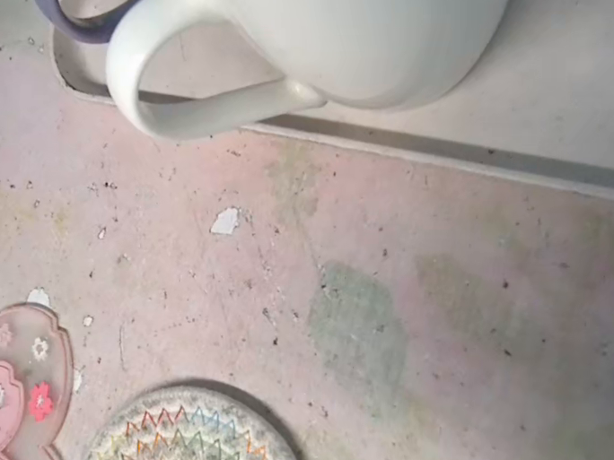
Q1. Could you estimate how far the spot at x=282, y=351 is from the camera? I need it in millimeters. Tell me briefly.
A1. It's about 214 mm away.

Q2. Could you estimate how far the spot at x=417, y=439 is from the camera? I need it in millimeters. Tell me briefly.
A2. It's about 193 mm away.

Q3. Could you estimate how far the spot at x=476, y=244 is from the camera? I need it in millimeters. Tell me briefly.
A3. It's about 202 mm away.

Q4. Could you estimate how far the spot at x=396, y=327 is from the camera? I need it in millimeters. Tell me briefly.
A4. It's about 203 mm away.

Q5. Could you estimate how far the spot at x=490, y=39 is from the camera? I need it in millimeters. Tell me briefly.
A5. It's about 193 mm away.

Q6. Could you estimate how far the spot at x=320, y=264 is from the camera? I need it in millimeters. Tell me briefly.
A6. It's about 217 mm away.

